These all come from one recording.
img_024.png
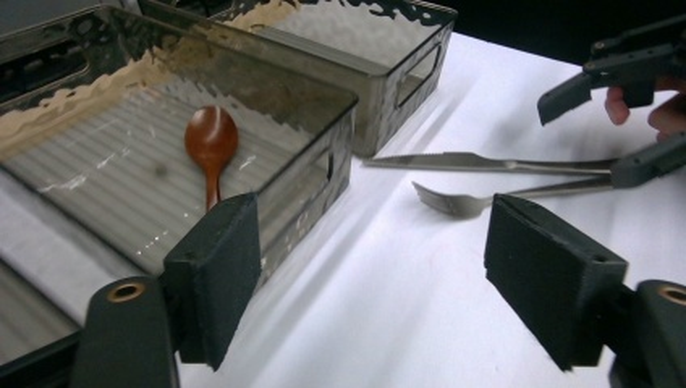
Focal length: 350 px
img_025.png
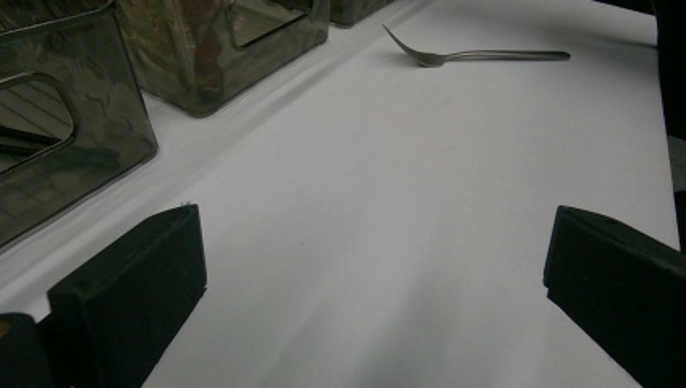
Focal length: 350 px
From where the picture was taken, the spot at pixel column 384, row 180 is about eight inches away.
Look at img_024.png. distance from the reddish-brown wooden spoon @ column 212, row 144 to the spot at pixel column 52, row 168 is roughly five inches
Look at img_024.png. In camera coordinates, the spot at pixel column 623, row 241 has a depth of ten inches.
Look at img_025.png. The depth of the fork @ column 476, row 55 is twelve inches.
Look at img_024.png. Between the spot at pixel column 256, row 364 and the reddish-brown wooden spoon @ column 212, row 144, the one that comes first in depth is the spot at pixel column 256, row 364.
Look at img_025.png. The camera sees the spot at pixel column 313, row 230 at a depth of seven inches.
